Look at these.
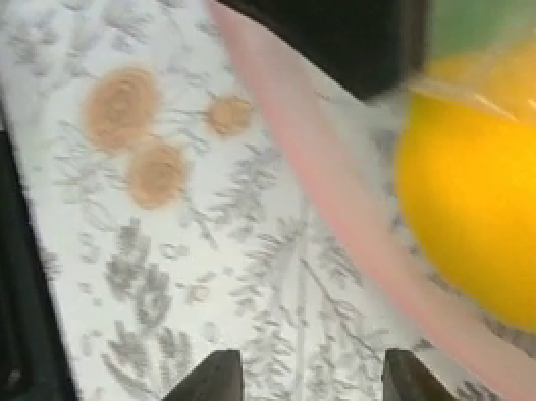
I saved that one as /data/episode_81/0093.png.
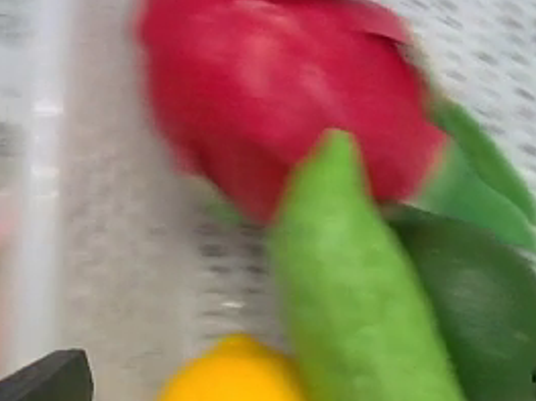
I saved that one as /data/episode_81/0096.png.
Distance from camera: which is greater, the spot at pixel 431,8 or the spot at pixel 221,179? Looks like the spot at pixel 431,8.
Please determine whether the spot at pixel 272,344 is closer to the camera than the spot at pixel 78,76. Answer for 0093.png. yes
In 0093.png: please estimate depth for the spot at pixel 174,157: 0.334 meters from the camera.
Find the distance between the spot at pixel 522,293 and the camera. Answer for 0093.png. Maybe 0.193 meters.
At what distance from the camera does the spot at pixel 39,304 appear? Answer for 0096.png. Estimated at 0.211 meters.
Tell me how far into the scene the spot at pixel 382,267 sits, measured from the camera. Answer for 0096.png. 0.243 meters or so.
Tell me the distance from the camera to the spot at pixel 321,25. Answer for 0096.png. I'd say 0.275 meters.
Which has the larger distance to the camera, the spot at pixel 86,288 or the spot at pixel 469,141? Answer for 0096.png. My answer is the spot at pixel 469,141.
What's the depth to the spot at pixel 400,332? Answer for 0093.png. Depth: 0.268 meters.
